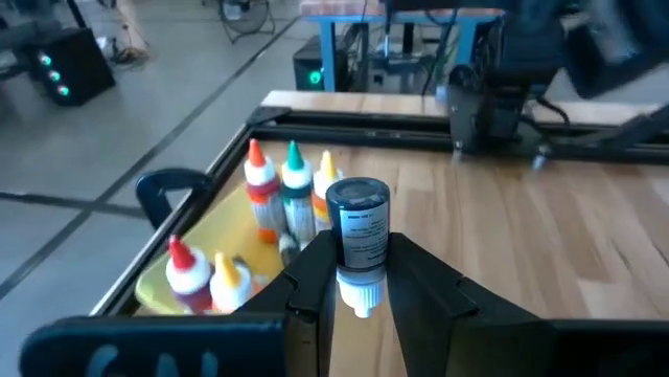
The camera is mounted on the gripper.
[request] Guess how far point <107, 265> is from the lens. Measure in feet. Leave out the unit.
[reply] 4.8
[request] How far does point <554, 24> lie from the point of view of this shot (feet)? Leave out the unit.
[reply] 1.2
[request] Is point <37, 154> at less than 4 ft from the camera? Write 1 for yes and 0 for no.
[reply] 0
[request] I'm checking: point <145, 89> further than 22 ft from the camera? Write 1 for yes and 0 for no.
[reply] 0
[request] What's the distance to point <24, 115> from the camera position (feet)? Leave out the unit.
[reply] 9.0
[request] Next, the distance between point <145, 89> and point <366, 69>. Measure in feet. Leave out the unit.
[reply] 6.7
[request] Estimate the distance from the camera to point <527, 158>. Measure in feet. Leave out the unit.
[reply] 1.5
